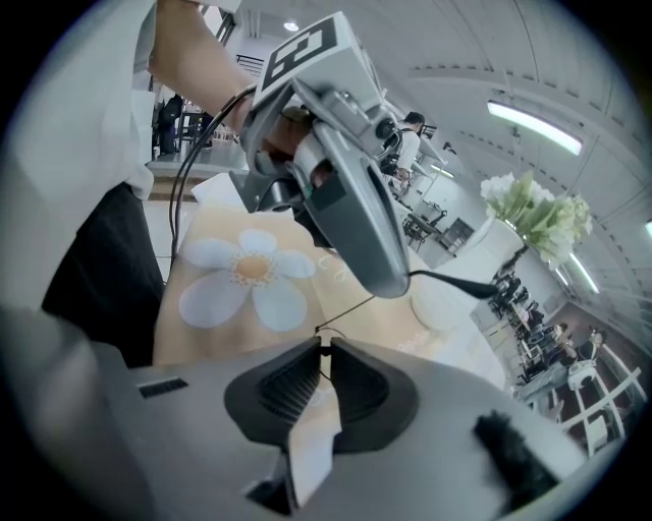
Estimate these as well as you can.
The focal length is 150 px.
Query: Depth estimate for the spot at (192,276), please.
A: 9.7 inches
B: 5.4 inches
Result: B
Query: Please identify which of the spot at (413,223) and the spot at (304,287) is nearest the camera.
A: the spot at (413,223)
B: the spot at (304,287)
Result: B
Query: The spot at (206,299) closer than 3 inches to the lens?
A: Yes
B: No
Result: B
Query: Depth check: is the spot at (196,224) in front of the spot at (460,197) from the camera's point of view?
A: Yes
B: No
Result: A
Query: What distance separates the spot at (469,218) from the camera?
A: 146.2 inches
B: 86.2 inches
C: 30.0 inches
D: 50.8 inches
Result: A
